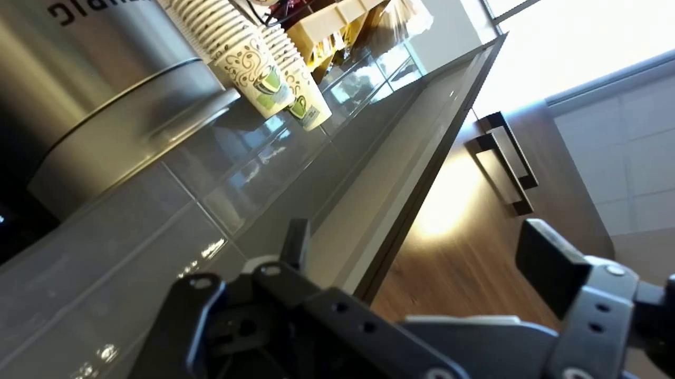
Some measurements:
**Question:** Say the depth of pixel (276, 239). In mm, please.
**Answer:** Around 851 millimetres.

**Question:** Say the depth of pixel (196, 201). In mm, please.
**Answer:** Around 737 millimetres.

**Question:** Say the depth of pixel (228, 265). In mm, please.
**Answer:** Around 751 millimetres.

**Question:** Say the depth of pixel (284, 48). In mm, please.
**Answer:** Around 678 millimetres.

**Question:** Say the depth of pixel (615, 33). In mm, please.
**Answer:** Around 3197 millimetres.

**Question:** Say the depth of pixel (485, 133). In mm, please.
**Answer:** Around 859 millimetres.

